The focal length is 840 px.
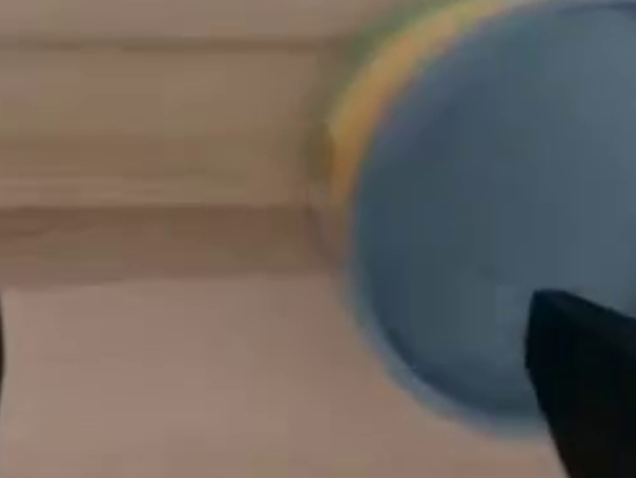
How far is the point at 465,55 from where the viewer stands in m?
0.128

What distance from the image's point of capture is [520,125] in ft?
0.451

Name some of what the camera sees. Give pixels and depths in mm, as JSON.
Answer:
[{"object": "yellow-labelled can", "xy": [574, 193], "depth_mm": 144}]

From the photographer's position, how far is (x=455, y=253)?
14.3cm

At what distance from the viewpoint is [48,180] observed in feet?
0.462

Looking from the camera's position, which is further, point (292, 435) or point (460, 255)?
point (292, 435)

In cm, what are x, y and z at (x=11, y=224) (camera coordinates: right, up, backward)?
(-5.4, 0.2, -14.2)

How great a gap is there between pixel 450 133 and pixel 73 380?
0.263 feet

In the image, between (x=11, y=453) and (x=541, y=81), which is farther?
(x=11, y=453)

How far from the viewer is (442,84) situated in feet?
0.422

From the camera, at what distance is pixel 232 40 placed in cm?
13.8

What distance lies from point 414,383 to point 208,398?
0.132 feet

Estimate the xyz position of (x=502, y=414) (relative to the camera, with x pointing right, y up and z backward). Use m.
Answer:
(0.030, -0.029, -0.148)

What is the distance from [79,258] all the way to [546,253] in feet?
0.260

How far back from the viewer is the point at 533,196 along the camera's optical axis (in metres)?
0.143

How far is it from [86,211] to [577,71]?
0.273ft

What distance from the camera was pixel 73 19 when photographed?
0.133 metres
